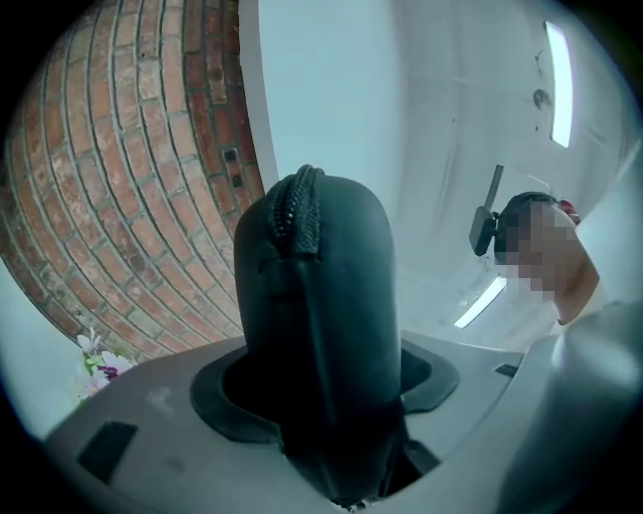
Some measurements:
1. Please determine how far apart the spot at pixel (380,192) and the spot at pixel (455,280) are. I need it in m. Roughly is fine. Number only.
2.01
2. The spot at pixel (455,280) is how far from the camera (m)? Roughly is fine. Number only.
1.92
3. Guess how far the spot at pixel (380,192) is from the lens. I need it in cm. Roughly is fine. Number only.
108
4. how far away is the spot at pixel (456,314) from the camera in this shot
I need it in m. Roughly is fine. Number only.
1.89
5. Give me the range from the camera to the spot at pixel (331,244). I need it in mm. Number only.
72
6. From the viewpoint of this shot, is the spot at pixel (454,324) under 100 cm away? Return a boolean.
false
